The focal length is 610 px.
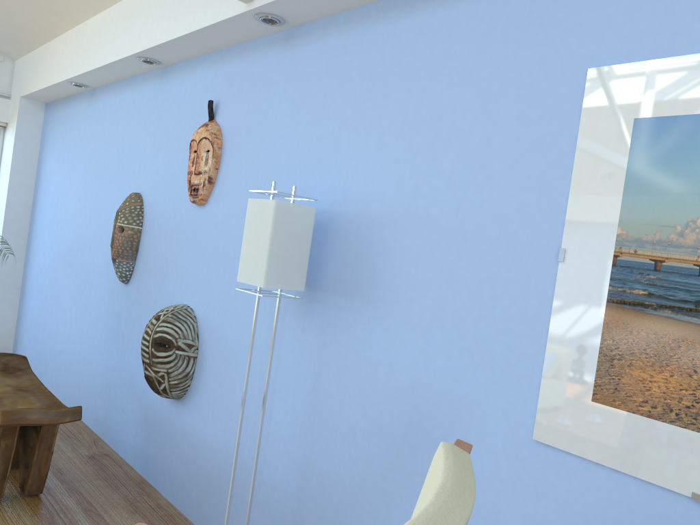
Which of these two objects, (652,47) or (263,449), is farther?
(263,449)

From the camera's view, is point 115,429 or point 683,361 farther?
point 115,429

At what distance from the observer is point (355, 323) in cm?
206

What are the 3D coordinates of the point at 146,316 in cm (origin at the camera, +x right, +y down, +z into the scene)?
(-111, 29, 330)

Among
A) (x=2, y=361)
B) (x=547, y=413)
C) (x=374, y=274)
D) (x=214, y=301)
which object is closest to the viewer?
(x=547, y=413)

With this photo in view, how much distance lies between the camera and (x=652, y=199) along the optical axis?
1.36 meters

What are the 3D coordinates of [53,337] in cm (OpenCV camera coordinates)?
(-218, 55, 445)

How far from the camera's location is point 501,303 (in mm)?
1640

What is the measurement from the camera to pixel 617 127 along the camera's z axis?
1438 mm

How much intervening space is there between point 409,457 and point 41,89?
4.21 metres

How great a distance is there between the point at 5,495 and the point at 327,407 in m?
1.69

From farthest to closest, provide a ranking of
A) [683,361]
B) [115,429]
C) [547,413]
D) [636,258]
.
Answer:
[115,429] → [547,413] → [636,258] → [683,361]

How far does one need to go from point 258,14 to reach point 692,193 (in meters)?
1.77

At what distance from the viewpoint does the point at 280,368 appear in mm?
2353

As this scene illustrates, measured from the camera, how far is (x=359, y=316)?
2.05 meters

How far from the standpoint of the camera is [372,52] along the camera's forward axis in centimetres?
213

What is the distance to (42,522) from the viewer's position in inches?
100

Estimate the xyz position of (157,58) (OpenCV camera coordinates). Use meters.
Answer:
(-1.04, -1.11, 3.28)

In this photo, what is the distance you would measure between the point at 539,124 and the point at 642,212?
14.9 inches

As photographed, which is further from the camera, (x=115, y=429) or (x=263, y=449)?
(x=115, y=429)

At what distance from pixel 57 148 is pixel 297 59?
318cm

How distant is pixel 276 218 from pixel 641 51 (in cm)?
118

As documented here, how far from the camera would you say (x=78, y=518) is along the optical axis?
2628mm
